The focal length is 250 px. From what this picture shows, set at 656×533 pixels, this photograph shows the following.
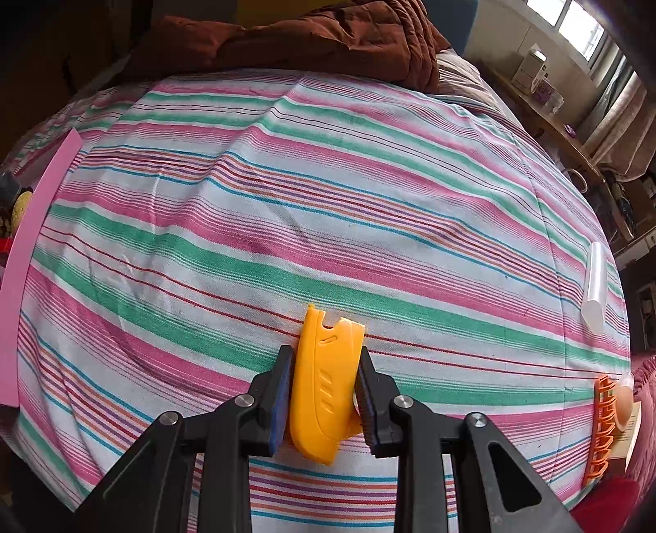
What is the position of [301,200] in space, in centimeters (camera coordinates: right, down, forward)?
(-1.5, -5.9, 16.7)

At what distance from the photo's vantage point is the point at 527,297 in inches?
6.66

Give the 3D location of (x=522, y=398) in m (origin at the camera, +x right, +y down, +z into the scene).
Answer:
(0.154, 0.087, 0.134)

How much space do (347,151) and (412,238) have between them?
97 mm

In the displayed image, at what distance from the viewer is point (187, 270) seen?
0.442 ft

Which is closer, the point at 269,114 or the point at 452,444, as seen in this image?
the point at 452,444

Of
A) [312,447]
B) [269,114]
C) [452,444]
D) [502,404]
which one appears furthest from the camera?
[269,114]

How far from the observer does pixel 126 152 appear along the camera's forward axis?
15.8 centimetres

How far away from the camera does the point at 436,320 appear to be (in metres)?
0.149

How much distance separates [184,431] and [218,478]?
0.089ft

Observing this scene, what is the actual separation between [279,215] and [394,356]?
0.114 m

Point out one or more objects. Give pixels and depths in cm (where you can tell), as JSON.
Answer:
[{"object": "orange plastic scraper", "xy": [322, 386], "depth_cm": 10.2}, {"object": "clear tube", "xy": [595, 283]}, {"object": "orange clip", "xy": [605, 427]}]

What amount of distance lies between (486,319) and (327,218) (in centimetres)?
13.6

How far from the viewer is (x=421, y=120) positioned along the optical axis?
0.775 feet

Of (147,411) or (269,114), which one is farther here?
(269,114)

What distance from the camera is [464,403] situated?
13.0 centimetres

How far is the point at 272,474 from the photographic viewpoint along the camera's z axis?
4.05 inches

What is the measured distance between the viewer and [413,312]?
14.8cm
